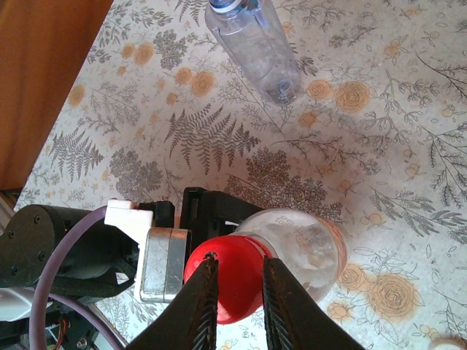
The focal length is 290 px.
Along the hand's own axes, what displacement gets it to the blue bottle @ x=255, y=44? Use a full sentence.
In the gripper's own frame, the offset from the fingertips to the blue bottle @ x=255, y=44 is 1.5 cm to the right, 6.4 cm up and 20.4 cm forward.
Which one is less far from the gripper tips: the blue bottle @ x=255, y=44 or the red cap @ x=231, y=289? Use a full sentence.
Of the blue bottle @ x=255, y=44 and the red cap @ x=231, y=289, the one closer to the gripper's fingertips is the red cap.
